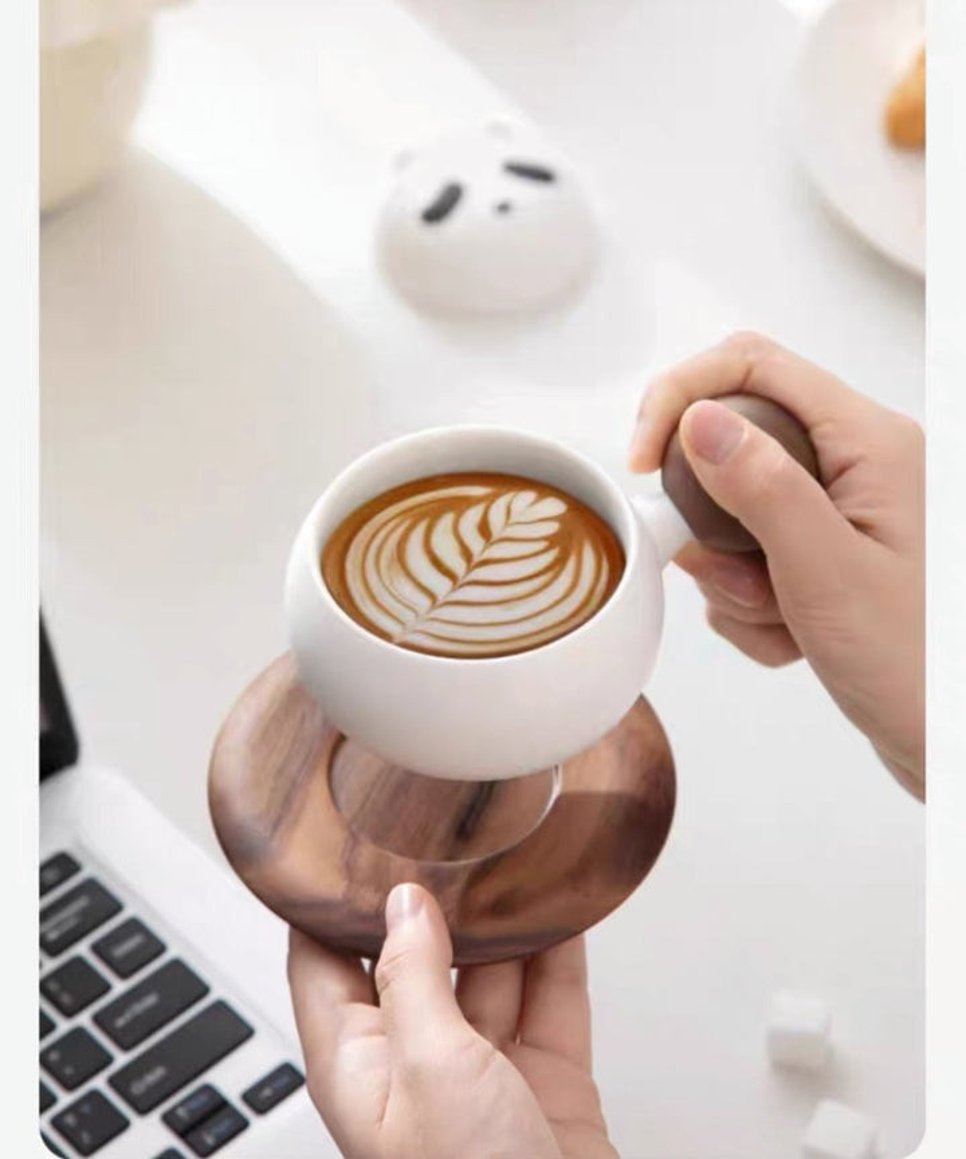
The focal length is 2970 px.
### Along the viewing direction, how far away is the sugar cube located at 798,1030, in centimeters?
84.5 centimeters

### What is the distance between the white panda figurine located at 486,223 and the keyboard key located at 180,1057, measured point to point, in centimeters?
33.7 centimeters

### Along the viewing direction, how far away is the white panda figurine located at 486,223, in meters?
1.020 meters

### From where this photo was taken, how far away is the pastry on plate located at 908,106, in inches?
41.2 inches

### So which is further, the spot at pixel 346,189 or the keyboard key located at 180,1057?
the spot at pixel 346,189

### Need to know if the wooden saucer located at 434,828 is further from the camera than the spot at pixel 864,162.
no

